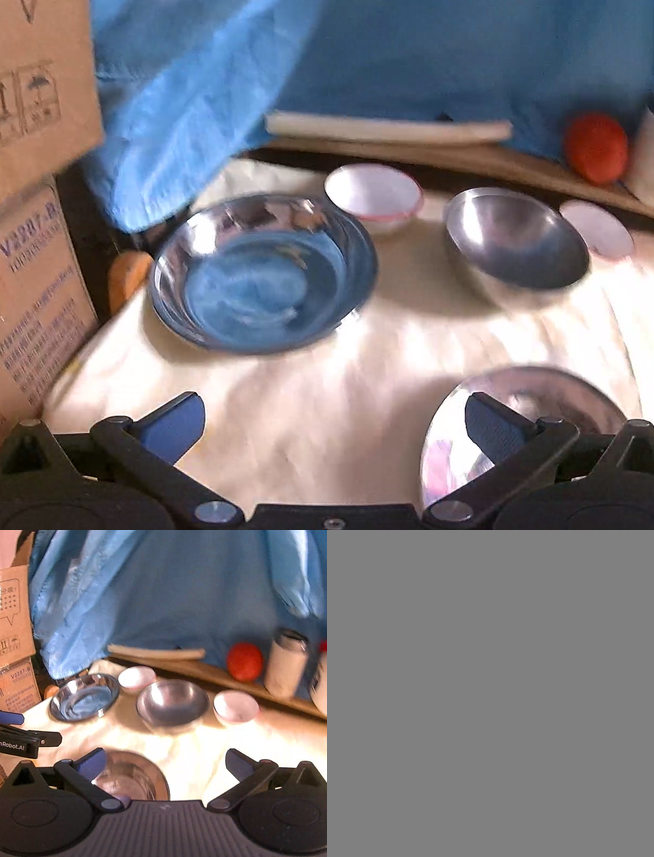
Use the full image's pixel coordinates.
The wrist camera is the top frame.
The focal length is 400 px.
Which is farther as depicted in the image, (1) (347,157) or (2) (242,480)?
(1) (347,157)

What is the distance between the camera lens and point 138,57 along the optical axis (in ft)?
0.58

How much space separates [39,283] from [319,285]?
7.72 inches

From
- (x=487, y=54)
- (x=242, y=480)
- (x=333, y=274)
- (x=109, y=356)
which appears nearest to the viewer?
(x=242, y=480)

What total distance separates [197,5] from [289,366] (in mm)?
224

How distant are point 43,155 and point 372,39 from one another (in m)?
0.30

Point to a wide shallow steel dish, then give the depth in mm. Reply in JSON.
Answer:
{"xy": [266, 273], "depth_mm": 314}

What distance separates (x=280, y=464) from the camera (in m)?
0.21

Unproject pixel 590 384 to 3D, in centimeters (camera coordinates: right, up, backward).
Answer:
(18.1, -7.9, -22.6)

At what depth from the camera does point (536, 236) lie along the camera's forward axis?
314mm

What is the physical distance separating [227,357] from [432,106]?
0.31 meters

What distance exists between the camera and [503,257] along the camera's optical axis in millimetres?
314

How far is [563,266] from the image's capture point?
0.29m

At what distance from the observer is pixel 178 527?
5.2 centimetres

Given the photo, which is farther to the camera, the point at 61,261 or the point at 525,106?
the point at 525,106

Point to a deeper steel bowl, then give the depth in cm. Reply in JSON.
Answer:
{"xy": [516, 238], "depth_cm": 31.8}

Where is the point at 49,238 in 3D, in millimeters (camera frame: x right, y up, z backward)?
(-170, 20, -206)

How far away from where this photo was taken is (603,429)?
20.4cm

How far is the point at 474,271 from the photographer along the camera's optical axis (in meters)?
0.27
